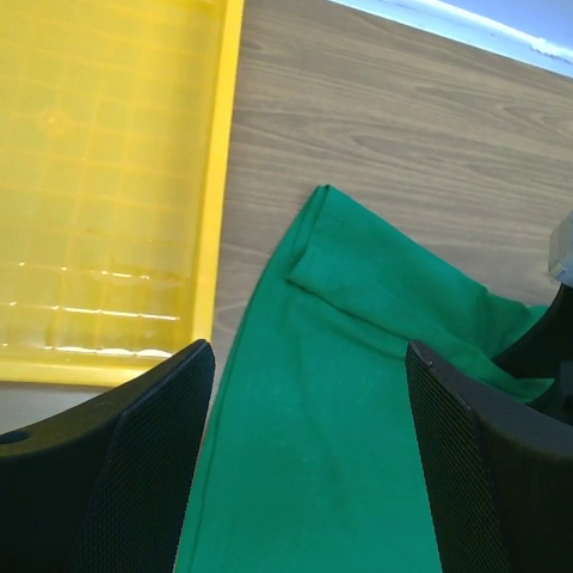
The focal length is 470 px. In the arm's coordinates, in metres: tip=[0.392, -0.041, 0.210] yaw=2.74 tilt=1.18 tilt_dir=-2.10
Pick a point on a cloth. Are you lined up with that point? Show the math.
Cloth: at (308, 486)
Going straight down, the gripper lands at: (235, 387)
Error right in the image ≈ 0.055 m
Error up in the image ≈ -0.068 m
Image right, in the arm's axes = (cos(yaw), sin(yaw)) = (cos(2.74), sin(2.74)) = (-0.920, 0.391)
Image up, in the arm's axes = (-sin(yaw), cos(yaw)) = (-0.391, -0.920)
Move = error right × image right + error up × image up = 0.055 × (-0.920, 0.391) + (-0.068) × (-0.391, -0.920) = (-0.024, 0.084) m
New position = tip + move = (0.392, -0.041) + (-0.024, 0.084) = (0.368, 0.043) m
Distance to move = √((-0.024)² + 0.084²) = 0.087 m
Lined up (within 0.02 m)? 0.087 ≥ 0.02, so no
